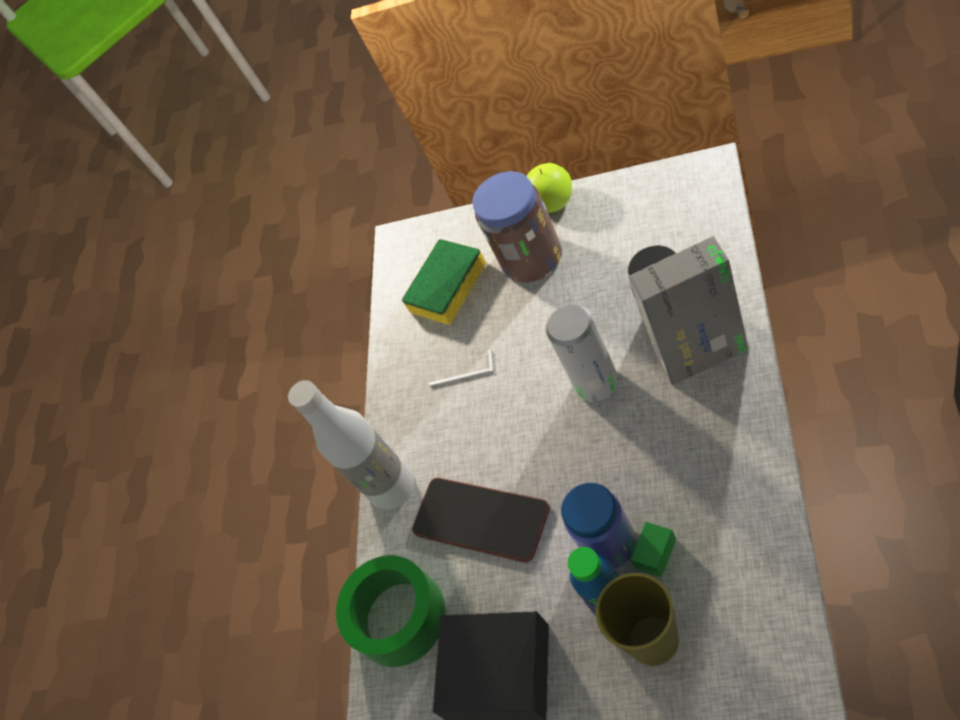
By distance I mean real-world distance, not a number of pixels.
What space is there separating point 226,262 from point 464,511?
1.74 metres

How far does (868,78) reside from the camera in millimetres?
2339

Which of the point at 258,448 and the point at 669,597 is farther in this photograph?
the point at 258,448

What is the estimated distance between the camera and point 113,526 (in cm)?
239.0

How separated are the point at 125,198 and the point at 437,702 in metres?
2.36

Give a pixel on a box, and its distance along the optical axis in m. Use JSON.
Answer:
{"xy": [691, 310], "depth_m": 1.071}

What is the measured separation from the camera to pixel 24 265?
3.00m

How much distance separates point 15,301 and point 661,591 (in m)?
2.49

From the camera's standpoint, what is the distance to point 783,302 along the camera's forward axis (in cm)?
211.5

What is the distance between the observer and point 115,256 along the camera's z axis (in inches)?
113.58

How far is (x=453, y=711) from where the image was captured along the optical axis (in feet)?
3.32

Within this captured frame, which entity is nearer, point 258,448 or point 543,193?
point 543,193

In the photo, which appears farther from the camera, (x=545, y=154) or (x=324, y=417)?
(x=545, y=154)

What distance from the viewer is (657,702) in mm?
1000

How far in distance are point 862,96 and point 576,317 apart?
5.044 feet

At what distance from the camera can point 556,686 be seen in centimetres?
104.0

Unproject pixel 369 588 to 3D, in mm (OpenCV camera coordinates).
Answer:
(-122, 252, 1137)

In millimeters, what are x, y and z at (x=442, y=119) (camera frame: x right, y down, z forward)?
(-63, -404, 1729)
